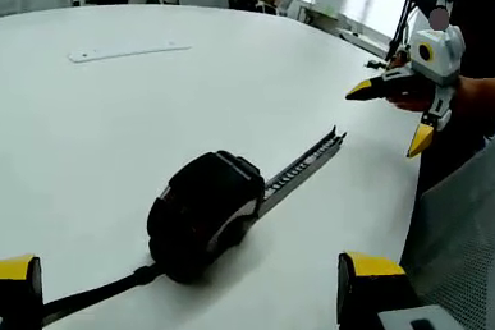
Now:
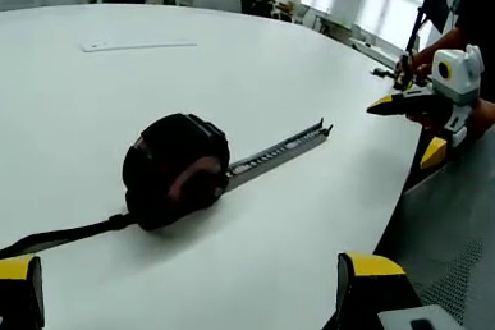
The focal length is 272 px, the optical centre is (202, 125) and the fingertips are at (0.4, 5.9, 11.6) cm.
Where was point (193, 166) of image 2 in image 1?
[232, 216]
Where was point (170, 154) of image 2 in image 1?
[204, 203]
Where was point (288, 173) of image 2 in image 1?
[310, 190]
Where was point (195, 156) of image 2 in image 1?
[234, 206]
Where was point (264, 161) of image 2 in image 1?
[286, 182]
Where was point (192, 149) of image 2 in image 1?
[229, 196]
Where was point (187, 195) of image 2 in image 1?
[221, 241]
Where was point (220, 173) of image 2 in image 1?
[254, 211]
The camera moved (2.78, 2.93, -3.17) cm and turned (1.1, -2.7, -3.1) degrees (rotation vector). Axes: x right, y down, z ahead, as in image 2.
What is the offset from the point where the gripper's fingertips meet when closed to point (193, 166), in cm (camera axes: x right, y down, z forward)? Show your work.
Same point in image 1: (232, 216)
Lens distortion: small
With the camera's turn undone = (232, 216) rotated by (-1.1, 2.7, 3.1) degrees = (240, 224)
Shift in y = 224 - 166 = 58 px
Pixels from centre = 224 - 125 = 99 px
Depth = (focal length * move down - pixels from centre * move ahead) / shift = (272 * 2.93 - 99 * (-3.17)) / 58 = (796.96 - (-313.83)) / 58 = 1110.79 / 58 = 19.2 cm
Right of the camera = (x - centre x) * depth / focal length = (193 - 202) * 19.2 / 272 = -0.6 cm
Down from the camera = (y - centre y) * depth / focal length = (166 - 125) * 19.2 / 272 = 2.9 cm
Offset = (right, down, depth) - fingertips = (-0.6, 2.9, 19.2) - (0.4, 5.9, 11.6) = (-1.0, -3.0, 7.6) cm
Between the fingers? no
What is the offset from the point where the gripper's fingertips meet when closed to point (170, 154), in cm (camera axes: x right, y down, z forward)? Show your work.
Same point in image 1: (204, 203)
Lens distortion: small
With the camera's turn undone = (204, 203) rotated by (-1.1, 2.7, 3.1) degrees = (212, 209)
Shift in y = 209 - 154 = 55 px
Pixels from centre = 209 - 125 = 84 px
Depth = (focal length * move down - pixels from centre * move ahead) / shift = (272 * 2.93 - 84 * (-3.17)) / 55 = (796.96 - (-266.28)) / 55 = 1063.24 / 55 = 19.3 cm
Right of the camera = (x - centre x) * depth / focal length = (170 - 202) * 19.3 / 272 = -2.3 cm
Down from the camera = (y - centre y) * depth / focal length = (154 - 125) * 19.3 / 272 = 2.1 cm
Offset = (right, down, depth) - fingertips = (-2.3, 2.1, 19.3) - (0.4, 5.9, 11.6) = (-2.7, -3.8, 7.7) cm
Between the fingers? no
